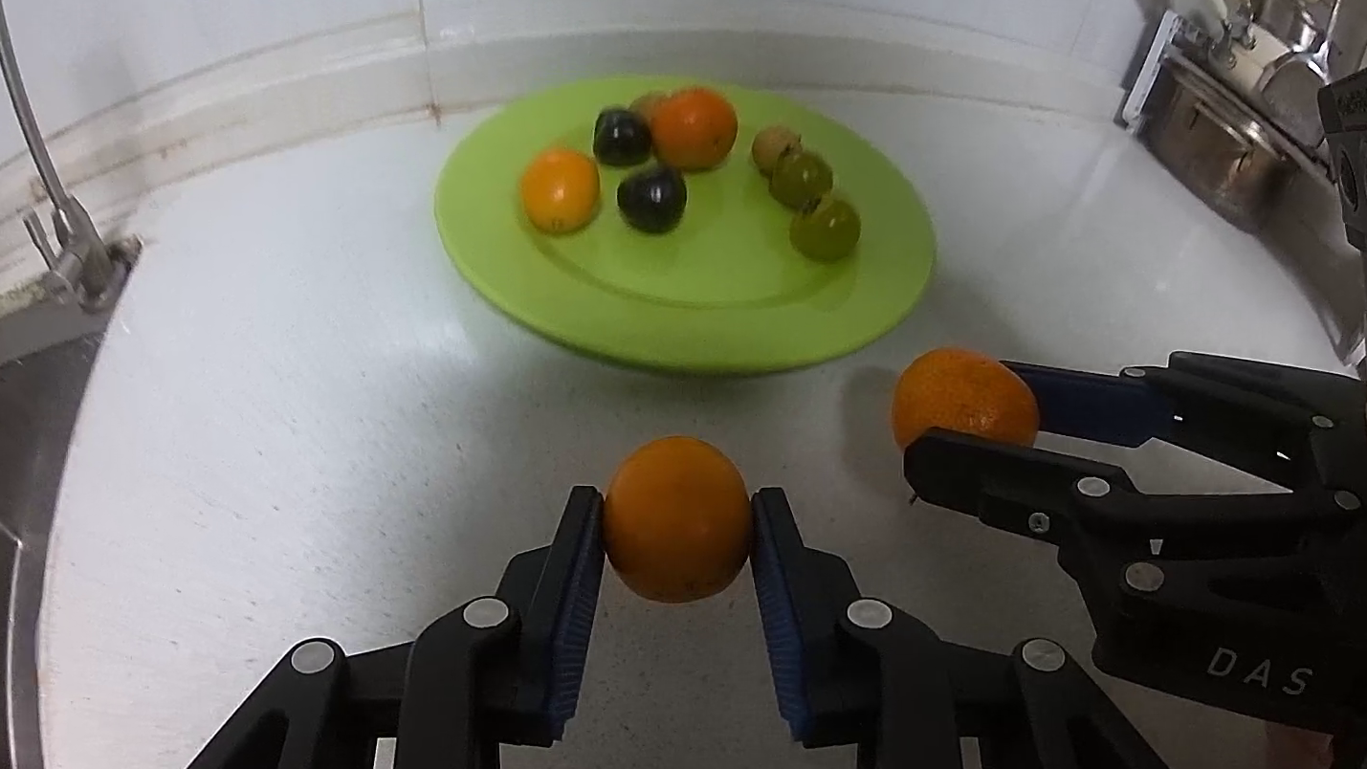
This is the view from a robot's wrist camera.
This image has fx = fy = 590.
- From the green plate near <685, 329>, is the smooth orange near <676, 520> down or up in the frame?
= down
- Does the smooth orange near <676, 520> stay within the width that fits between gripper fingers opened to 6.9 cm? True or false?
= True.
- Which way, closer to the camera or farther from it, must the smooth orange near <676, 520> be carried to arrive at the green plate near <685, 329>?
= farther
